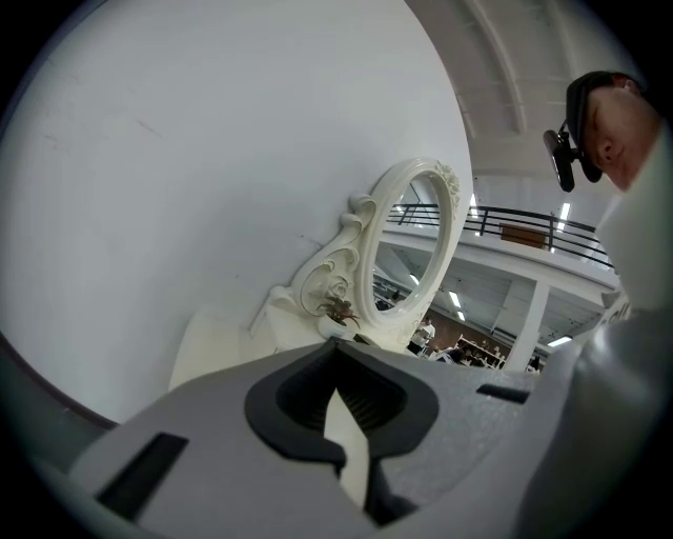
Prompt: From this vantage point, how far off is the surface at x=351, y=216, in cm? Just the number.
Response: 35

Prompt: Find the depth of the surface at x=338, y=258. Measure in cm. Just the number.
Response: 36

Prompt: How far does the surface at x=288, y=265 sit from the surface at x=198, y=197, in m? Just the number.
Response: 0.22

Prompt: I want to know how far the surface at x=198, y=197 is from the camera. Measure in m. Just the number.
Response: 0.21

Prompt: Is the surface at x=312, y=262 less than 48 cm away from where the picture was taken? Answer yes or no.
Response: Yes

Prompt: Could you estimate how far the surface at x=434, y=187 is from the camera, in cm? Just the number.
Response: 58

